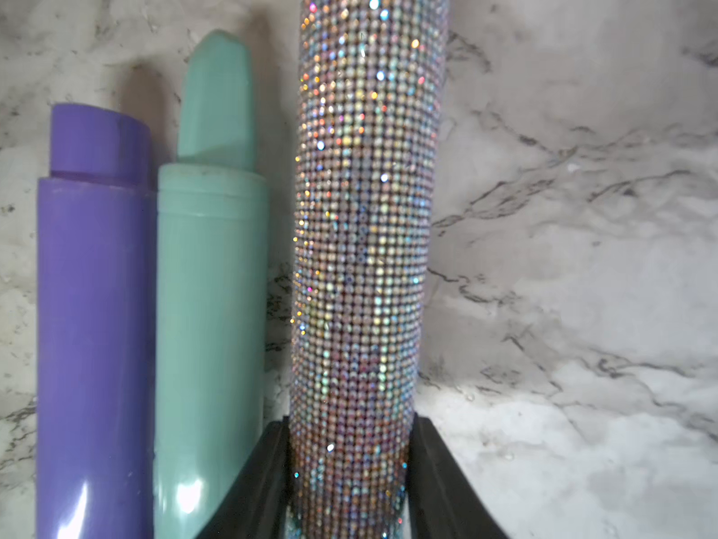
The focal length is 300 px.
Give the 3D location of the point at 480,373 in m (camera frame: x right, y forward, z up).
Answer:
(0.044, 0.115, -0.036)

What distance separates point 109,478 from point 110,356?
0.124 ft

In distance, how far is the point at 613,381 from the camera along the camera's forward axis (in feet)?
0.37

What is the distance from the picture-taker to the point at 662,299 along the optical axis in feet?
0.36

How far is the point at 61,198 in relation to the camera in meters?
0.08

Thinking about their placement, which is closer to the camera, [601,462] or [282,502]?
[282,502]

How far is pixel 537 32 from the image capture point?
0.10 metres

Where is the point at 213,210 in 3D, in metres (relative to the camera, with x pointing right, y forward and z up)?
(-0.040, 0.081, 0.015)

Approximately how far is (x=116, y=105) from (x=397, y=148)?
0.11m

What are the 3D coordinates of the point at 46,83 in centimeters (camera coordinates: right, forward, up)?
(-11.7, 10.4, 6.4)

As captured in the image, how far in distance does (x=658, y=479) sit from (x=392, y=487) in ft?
0.36

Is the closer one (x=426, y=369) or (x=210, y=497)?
(x=210, y=497)

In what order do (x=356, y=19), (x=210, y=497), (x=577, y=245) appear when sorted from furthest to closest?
(x=577, y=245) → (x=210, y=497) → (x=356, y=19)

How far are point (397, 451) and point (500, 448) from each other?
6.2 cm

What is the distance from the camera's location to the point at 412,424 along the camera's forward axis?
0.09 metres

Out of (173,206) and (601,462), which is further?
(601,462)

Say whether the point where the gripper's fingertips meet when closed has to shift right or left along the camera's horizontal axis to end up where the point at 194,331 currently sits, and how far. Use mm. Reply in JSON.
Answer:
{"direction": "left", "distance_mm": 41}

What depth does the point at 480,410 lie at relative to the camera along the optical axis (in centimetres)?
11.7

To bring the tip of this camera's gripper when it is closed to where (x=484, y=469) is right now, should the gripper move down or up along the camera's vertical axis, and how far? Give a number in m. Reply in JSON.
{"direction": "down", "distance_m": 0.022}

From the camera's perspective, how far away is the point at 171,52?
10.1 centimetres

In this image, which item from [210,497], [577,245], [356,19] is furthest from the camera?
[577,245]

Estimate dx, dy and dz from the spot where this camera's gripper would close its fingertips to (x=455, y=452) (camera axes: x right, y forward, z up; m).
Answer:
(0.043, 0.025, -0.016)

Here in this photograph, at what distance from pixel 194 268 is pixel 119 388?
47 millimetres

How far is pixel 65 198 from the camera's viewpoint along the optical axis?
0.08 meters

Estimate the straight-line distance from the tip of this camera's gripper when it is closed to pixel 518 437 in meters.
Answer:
0.07

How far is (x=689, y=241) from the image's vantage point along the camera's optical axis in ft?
0.34

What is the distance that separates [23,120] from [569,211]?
20.1cm
